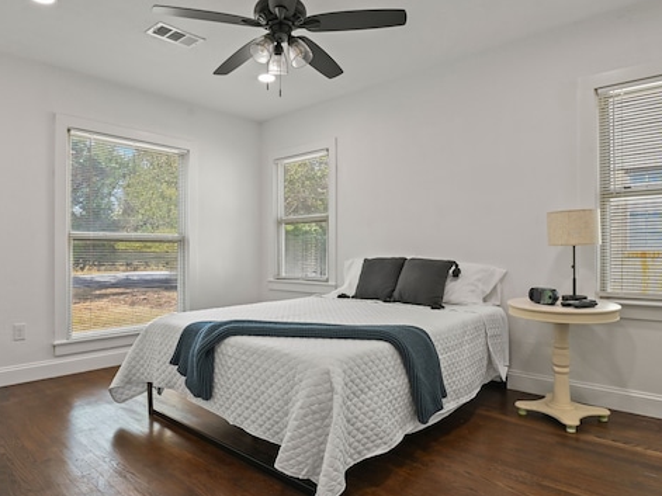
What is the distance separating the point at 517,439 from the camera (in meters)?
2.58

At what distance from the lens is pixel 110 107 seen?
13.1 ft

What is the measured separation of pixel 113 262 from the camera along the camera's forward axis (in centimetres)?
409

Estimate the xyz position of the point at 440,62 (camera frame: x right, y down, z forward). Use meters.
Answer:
(0.92, -1.57, 3.86)

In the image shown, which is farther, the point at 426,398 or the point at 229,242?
the point at 229,242

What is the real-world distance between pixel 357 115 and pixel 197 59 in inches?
64.3

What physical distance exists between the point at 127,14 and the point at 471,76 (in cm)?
265

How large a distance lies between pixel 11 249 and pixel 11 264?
4.9 inches

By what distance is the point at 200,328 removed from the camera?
8.04ft

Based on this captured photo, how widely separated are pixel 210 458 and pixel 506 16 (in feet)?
10.9

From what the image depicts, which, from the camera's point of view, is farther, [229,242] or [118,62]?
[229,242]

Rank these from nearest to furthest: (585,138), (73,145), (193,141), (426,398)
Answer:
1. (426,398)
2. (585,138)
3. (73,145)
4. (193,141)

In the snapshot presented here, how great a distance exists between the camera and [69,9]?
2802 mm

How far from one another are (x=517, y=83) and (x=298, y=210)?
2543 millimetres

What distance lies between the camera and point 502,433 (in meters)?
2.66

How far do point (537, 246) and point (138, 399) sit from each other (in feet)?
10.2

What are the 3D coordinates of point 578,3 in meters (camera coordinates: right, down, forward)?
(1.58, -1.57, 3.00)

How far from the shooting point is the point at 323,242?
4.85m

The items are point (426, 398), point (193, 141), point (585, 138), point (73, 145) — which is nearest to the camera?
point (426, 398)

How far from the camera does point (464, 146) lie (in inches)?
148

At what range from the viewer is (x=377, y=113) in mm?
4320

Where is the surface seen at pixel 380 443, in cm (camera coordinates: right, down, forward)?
(22, 87, 199)

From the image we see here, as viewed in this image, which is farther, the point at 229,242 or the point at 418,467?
the point at 229,242
